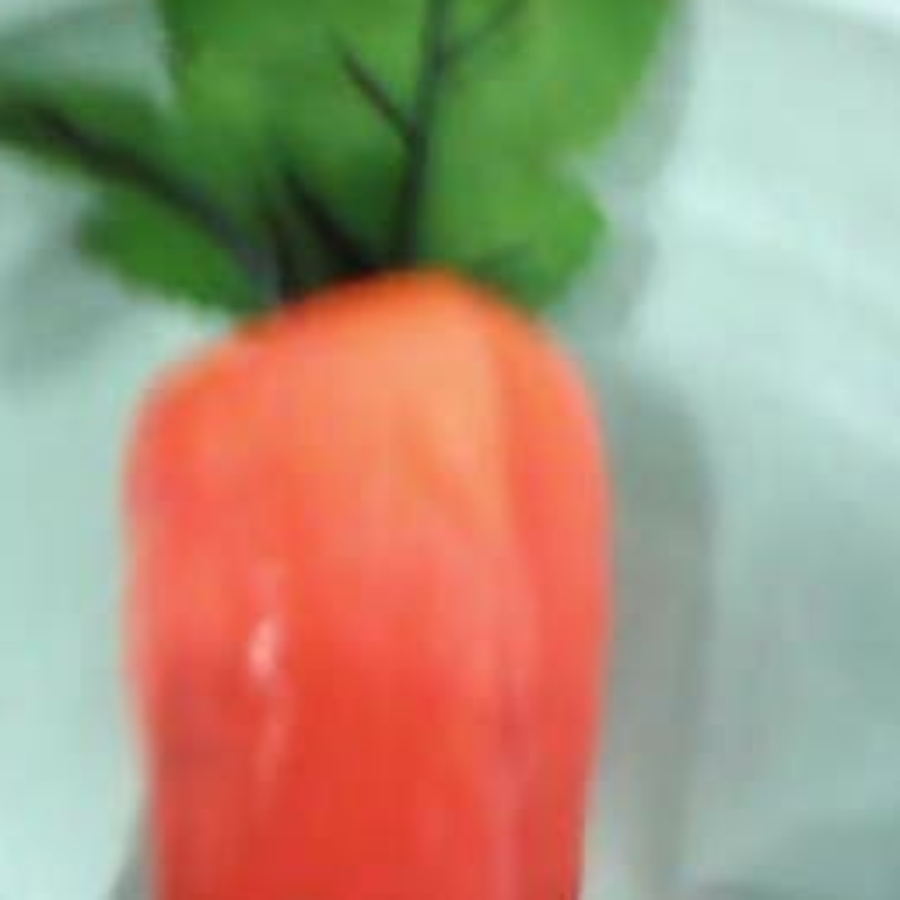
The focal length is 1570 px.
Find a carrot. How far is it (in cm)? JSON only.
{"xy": [362, 485], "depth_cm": 10.9}
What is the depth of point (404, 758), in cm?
10.8
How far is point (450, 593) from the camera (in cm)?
10.9
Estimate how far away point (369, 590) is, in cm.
10.9
